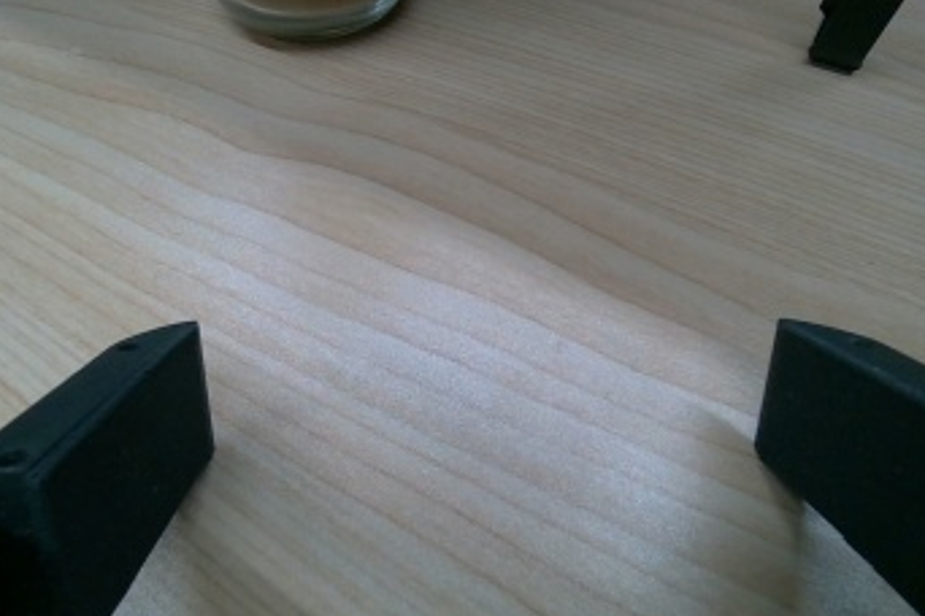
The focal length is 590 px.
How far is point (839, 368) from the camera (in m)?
0.068
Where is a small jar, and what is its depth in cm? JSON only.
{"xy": [306, 9], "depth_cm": 14.9}
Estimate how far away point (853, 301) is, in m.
0.109
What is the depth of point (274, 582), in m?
0.079
